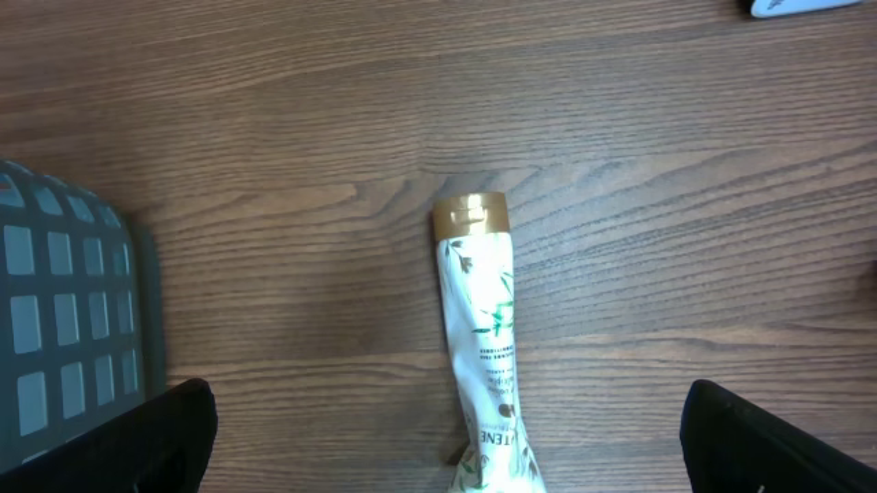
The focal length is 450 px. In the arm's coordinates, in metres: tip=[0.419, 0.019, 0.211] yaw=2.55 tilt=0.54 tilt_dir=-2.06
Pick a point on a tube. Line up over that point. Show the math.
Tube: pixel (498, 467)
Where the gripper would land: (457, 328)
Gap right in the image: about 0.024 m
Gap up in the image: about -0.077 m
Image right, in the arm's axes = (cos(yaw), sin(yaw)) = (cos(2.55), sin(2.55)) = (-0.830, 0.558)
Image up, in the arm's axes = (-sin(yaw), cos(yaw)) = (-0.558, -0.830)
Move = gap right * image right + gap up * image up = 0.024 * (-0.830, 0.558) + (-0.077) * (-0.558, -0.830) = (0.023, 0.077) m
Target = tip + move = (0.419, 0.019) + (0.023, 0.077) = (0.442, 0.096) m
Distance to move = sqrt(0.023^2 + 0.077^2) = 0.080 m
Lined up before moving (within 0.02 m)? 0.080 >= 0.02, so no
